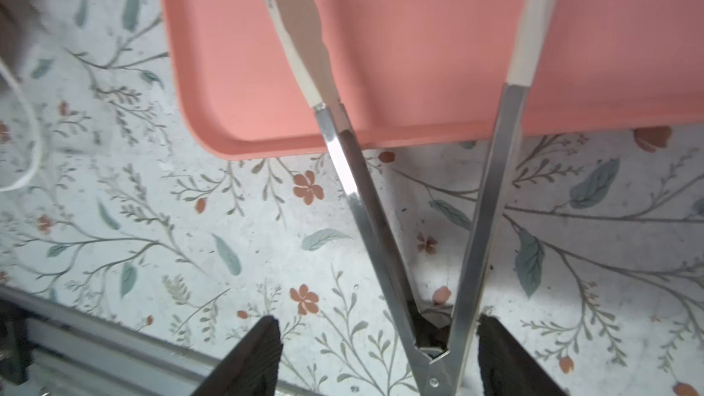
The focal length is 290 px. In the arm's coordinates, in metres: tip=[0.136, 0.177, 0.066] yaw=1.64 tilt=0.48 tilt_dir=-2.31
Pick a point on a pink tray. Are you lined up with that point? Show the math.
Pink tray: pixel (669, 46)
Going straight down, the gripper lands at: (413, 263)
Error right in the image ≈ 0.093 m
Error up in the image ≈ 0.090 m
Image right, in the arm's axes = (cos(yaw), sin(yaw)) = (cos(1.64), sin(1.64)) = (-0.069, 0.998)
Image up, in the arm's axes = (-sin(yaw), cos(yaw)) = (-0.998, -0.069)
Move = error right × image right + error up × image up = 0.093 × (-0.069, 0.998) + 0.090 × (-0.998, -0.069) = (-0.096, 0.087) m
New position = tip + move = (0.136, 0.177) + (-0.096, 0.087) = (0.040, 0.264) m
Distance to move = √((-0.096)² + 0.087²) = 0.130 m
Lined up (within 0.02 m)? 0.130 ≥ 0.02, so no
